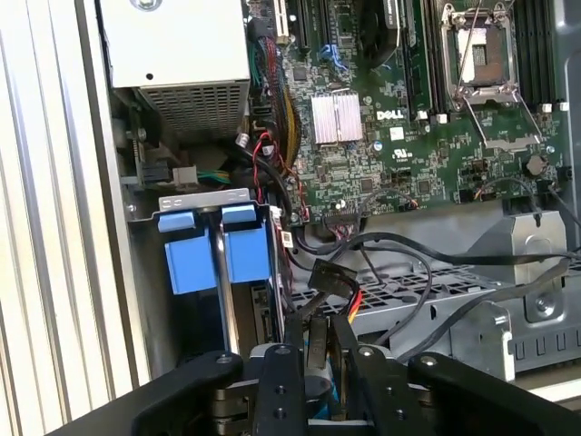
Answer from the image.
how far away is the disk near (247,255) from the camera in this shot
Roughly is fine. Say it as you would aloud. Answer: Eighteen centimetres
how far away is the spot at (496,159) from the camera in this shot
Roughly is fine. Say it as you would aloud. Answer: Thirty-six centimetres
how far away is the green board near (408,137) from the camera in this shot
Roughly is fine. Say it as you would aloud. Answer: Thirty-four centimetres
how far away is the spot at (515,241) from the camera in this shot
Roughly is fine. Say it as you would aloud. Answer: Twenty-seven centimetres
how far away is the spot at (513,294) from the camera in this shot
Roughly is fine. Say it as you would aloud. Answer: Twenty-four centimetres
